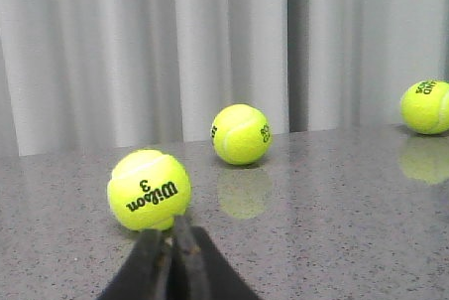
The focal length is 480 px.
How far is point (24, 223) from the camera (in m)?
0.45
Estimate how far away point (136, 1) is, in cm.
63.8
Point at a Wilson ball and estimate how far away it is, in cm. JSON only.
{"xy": [147, 191], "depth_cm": 37.2}
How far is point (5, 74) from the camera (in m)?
0.66
